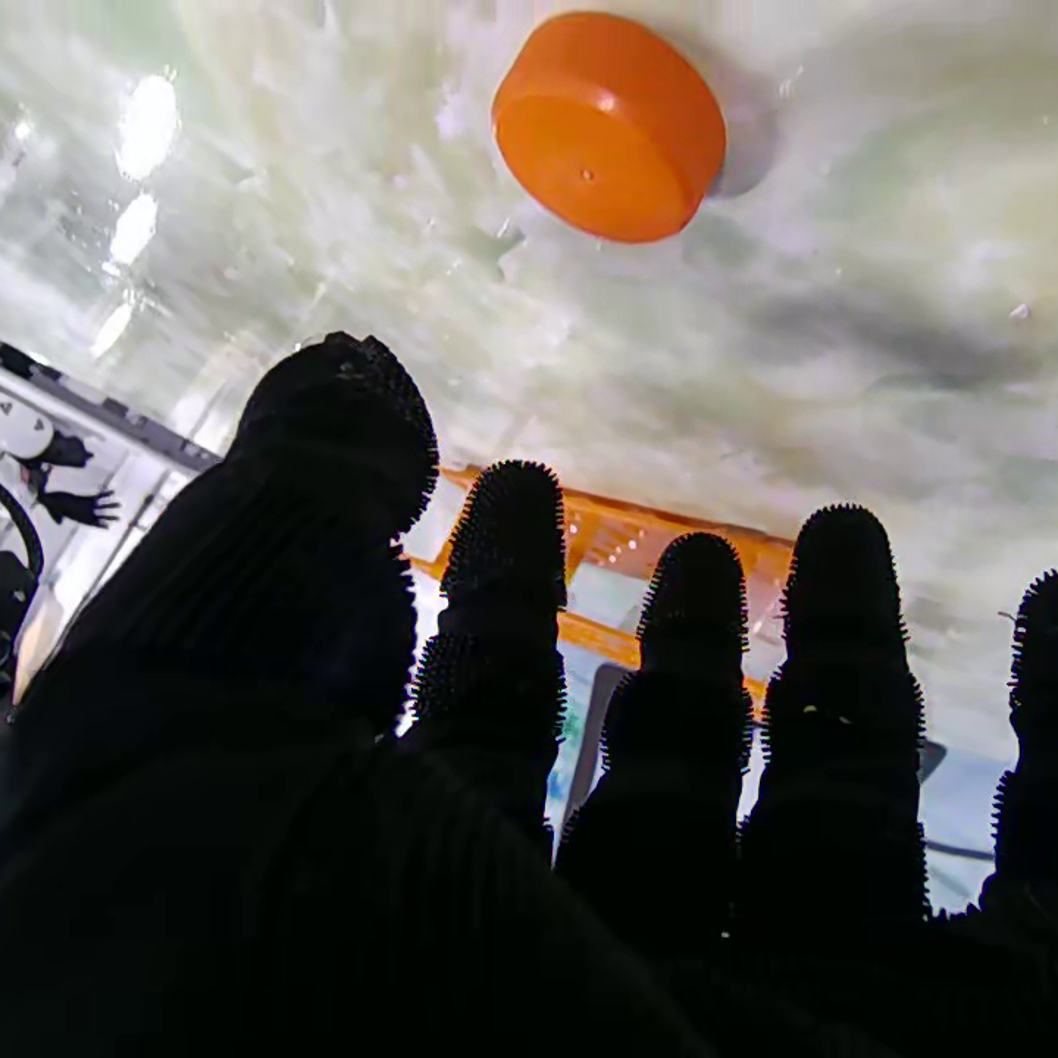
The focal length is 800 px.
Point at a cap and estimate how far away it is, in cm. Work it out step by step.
Position in the image: (609, 125)
Opposite edges: (512, 65), (710, 189)
Size in pixels = √((710 - 512)² + (189 - 65)²) = 234 px
Real size ≈ 3.4 cm
Depth = focal length × real size / size in pixels = 800 × 3.4 / 234 = 11.6 cm
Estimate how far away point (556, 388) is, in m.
0.252
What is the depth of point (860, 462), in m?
0.207
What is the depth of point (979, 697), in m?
0.380
